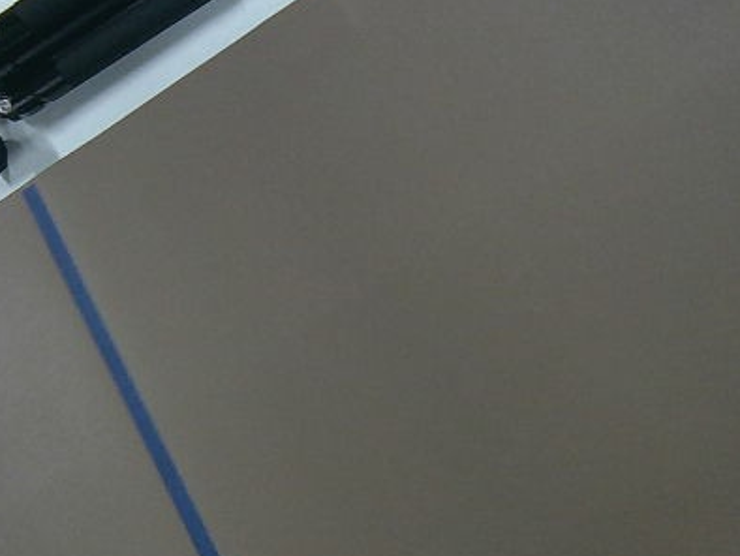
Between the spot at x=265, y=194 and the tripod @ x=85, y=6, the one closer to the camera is the spot at x=265, y=194.
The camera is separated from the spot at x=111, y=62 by 61.4 cm.
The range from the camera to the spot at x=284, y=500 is 43.9 cm.
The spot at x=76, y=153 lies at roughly 50.5 cm from the camera.
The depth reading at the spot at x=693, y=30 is 44.9 cm.
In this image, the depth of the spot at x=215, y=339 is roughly 46.5 cm.
